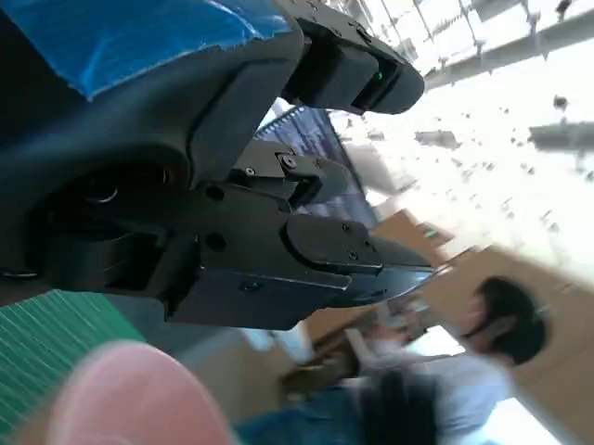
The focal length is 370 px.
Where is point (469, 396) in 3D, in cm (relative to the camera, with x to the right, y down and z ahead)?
(38.4, 38.0, 79.8)

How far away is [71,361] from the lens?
1.067 ft

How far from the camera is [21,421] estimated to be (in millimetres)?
254

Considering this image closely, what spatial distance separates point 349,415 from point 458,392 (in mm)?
303

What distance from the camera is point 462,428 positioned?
30.90 inches

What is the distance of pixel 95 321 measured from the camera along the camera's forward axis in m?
0.39

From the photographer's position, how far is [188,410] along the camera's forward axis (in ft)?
1.05

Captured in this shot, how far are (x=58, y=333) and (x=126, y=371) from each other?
0.11 metres

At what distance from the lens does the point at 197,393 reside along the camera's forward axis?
32.1 centimetres

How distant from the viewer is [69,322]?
0.35m

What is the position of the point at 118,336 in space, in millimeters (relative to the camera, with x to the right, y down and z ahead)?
(-202, 127, 412)

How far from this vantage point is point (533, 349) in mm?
923

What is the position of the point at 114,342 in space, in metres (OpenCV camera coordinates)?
(-0.201, 0.131, 0.401)

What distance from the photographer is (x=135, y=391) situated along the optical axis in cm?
28.6
